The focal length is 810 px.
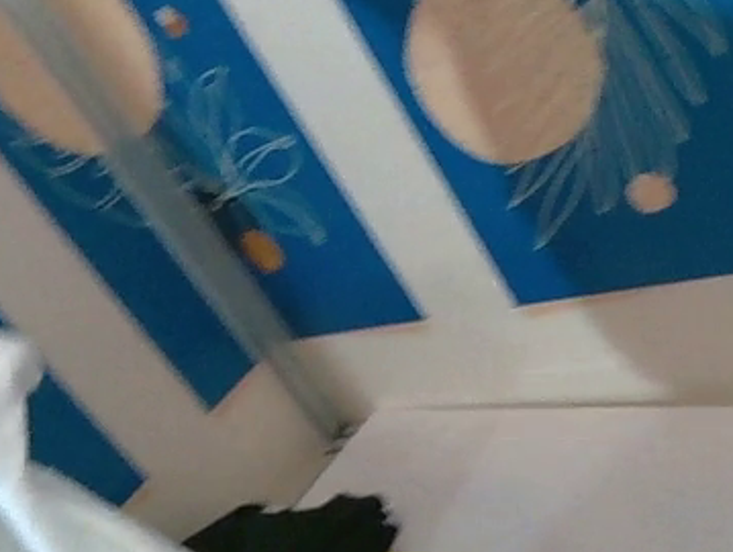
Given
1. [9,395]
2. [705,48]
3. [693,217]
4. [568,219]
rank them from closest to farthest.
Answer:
[9,395]
[705,48]
[693,217]
[568,219]

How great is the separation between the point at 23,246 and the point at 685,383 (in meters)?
0.701

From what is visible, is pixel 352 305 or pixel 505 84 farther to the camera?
pixel 352 305

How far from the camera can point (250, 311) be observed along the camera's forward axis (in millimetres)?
1050

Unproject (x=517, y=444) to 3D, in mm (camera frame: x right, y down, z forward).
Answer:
(157, 175, 819)

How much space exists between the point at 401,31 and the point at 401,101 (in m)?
0.066

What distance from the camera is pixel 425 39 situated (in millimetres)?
664

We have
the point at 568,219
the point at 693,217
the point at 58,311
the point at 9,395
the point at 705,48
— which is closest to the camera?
the point at 9,395

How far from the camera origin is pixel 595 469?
72.0 centimetres

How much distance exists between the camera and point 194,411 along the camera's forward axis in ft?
3.274

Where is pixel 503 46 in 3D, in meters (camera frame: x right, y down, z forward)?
(0.107, -0.178, 0.625)

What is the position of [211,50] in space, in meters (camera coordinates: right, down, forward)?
(-0.153, -0.224, 0.820)

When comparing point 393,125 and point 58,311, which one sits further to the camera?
point 58,311

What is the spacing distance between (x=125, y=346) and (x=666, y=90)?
0.665 metres

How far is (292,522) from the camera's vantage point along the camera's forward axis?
83.7cm

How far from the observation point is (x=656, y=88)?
0.573 meters

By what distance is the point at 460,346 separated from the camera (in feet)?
2.885

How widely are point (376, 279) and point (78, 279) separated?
0.339 m

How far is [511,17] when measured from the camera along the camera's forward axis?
607 millimetres

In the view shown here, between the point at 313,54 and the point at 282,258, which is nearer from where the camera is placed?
the point at 313,54

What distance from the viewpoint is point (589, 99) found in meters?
0.610

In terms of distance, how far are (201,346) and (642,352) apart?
54.6 cm

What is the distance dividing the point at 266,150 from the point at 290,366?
1.092ft
